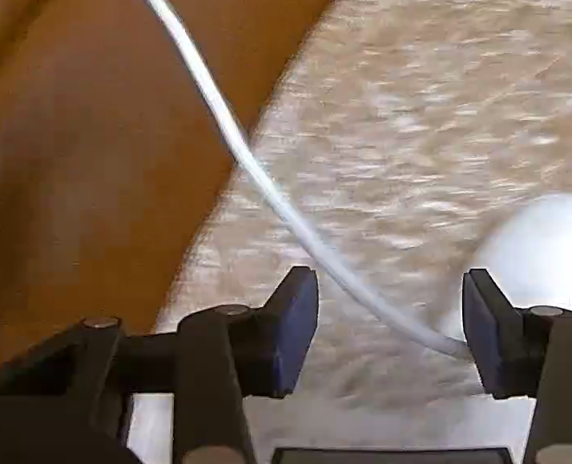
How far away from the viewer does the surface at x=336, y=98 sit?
Maybe 55.5 centimetres.
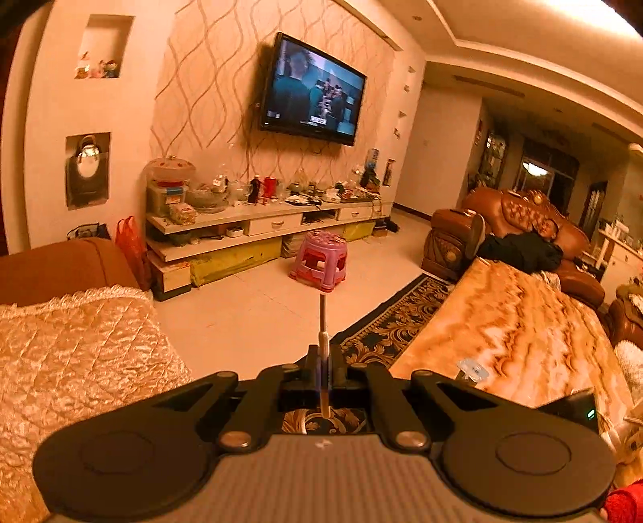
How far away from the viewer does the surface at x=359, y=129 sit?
Maybe 259.9 centimetres.
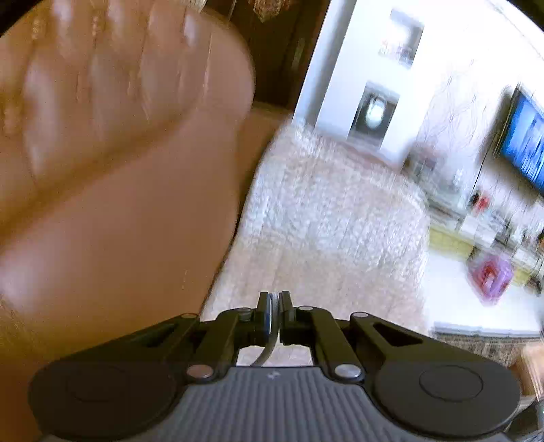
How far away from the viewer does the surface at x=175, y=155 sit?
Maybe 37.0 centimetres.
